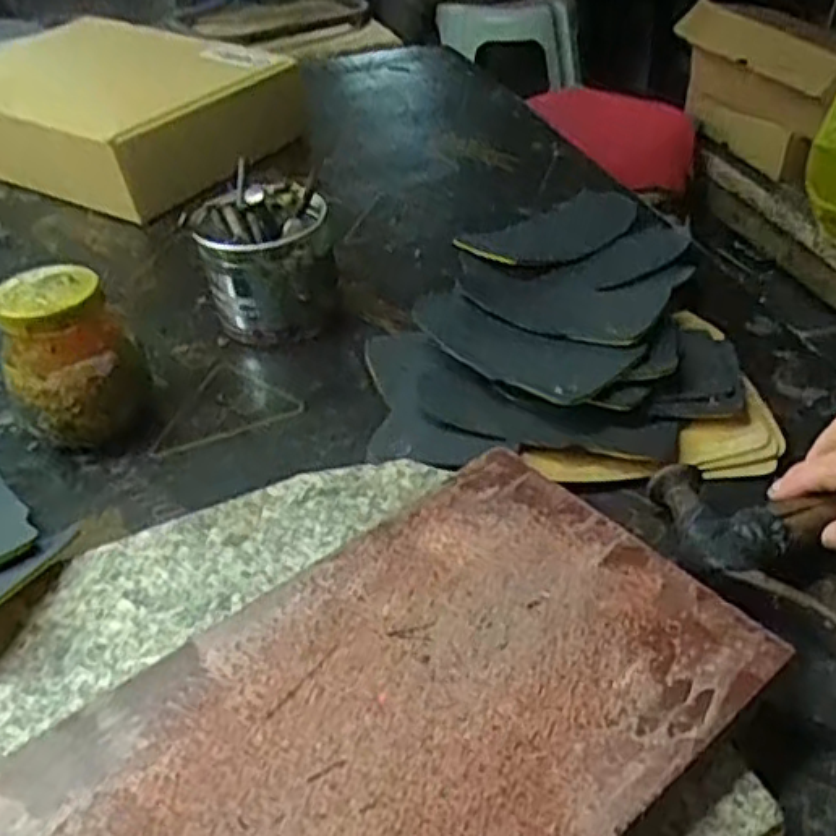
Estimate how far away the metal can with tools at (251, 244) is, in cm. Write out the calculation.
Edge pixels: (244, 164), (244, 344)
True size: about 12.3 cm
Size in the image = 344 - 164 = 180 px
Focal length: about 920 px
Distance from the camera = focal length * true size / size in the image = 920 * 12.3 / 180 = 62.9 cm
